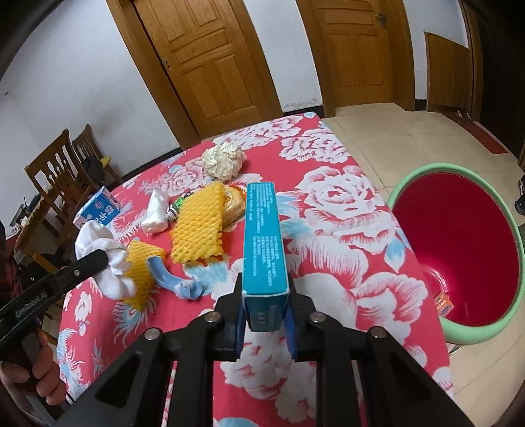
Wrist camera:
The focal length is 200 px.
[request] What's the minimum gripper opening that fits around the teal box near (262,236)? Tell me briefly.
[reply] The teal box near (262,236): about 1.9 centimetres.
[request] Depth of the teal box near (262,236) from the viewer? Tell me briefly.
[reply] The teal box near (262,236) sits about 10.4 centimetres away.
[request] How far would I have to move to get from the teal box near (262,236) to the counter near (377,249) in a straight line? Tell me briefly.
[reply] My estimate is 10.7 centimetres.
